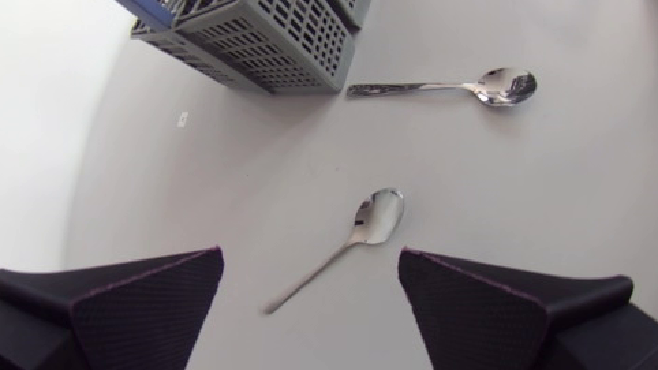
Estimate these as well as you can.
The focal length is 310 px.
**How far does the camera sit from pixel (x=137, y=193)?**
13.7 inches

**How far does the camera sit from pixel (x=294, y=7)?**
6.5 inches

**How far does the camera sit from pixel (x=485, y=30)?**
7.4 inches

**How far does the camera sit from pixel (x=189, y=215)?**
11.3 inches

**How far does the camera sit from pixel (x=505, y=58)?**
7.0 inches

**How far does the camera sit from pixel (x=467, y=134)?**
7.2 inches

